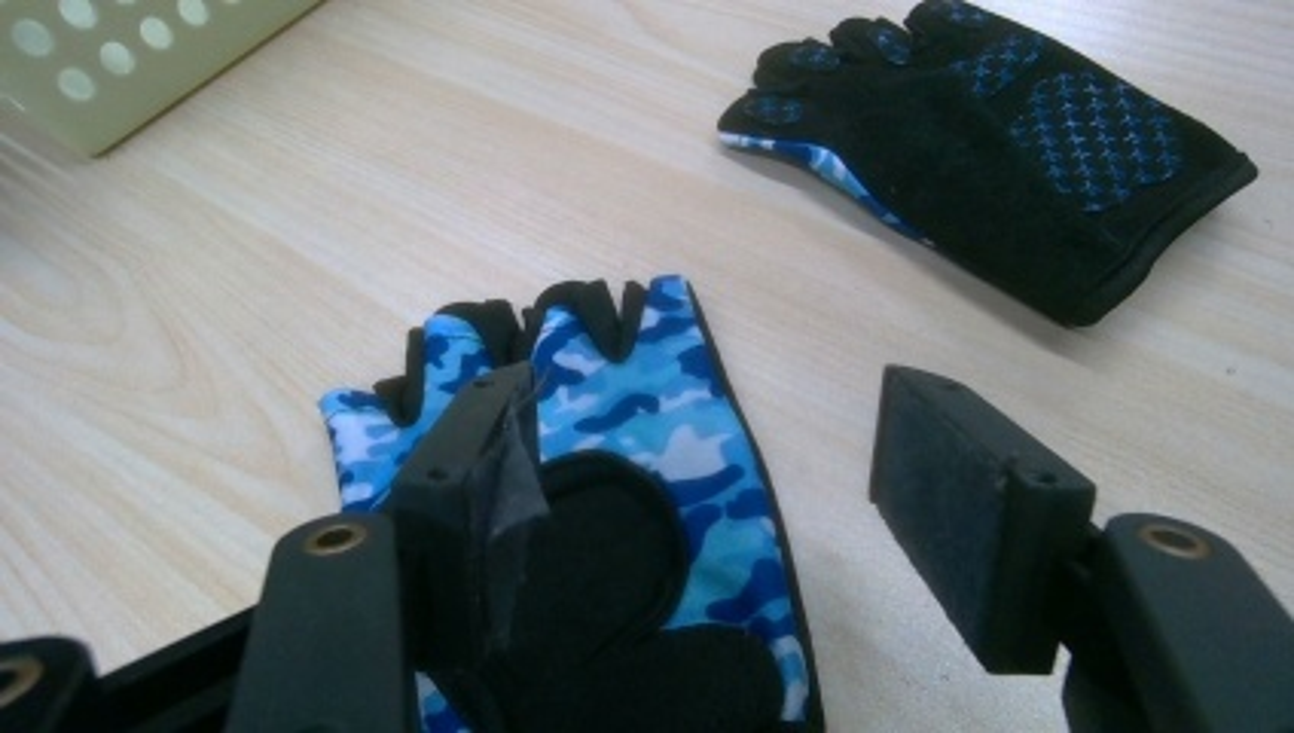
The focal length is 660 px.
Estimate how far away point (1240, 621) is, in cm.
5.4
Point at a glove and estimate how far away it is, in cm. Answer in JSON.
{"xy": [1008, 154], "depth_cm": 16.3}
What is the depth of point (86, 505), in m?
0.15
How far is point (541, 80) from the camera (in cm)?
22.2
